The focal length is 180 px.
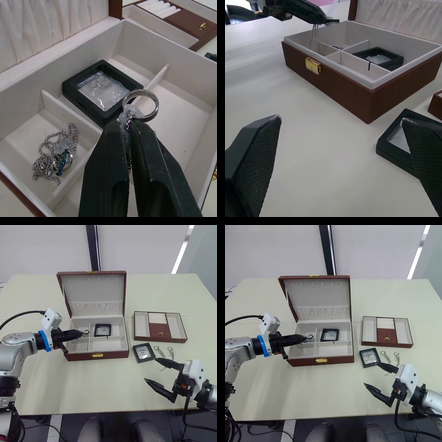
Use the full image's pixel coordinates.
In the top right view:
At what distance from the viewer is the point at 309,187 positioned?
0.16 metres

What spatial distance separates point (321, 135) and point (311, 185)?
0.07 metres

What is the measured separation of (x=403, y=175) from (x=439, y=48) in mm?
200

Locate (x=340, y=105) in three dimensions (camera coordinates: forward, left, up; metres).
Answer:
(0.258, -0.010, 0.004)

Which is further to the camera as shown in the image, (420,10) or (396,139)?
(420,10)

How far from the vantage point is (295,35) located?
1.102 feet

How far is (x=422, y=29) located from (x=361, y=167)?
263 millimetres

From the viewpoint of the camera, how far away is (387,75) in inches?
8.24

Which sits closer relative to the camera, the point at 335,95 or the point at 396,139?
the point at 396,139

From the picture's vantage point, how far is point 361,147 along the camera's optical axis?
20.1 centimetres

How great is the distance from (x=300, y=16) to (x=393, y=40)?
173 millimetres

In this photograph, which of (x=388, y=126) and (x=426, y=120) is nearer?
(x=426, y=120)

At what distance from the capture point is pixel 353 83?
0.700 feet

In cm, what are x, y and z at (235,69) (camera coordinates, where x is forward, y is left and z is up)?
(35.7, 20.4, 8.1)

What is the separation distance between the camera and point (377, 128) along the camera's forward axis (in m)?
0.22

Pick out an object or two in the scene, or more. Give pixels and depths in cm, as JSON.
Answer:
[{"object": "table", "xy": [337, 149], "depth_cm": 19.9}]

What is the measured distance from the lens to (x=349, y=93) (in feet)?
0.75

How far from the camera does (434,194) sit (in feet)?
0.25
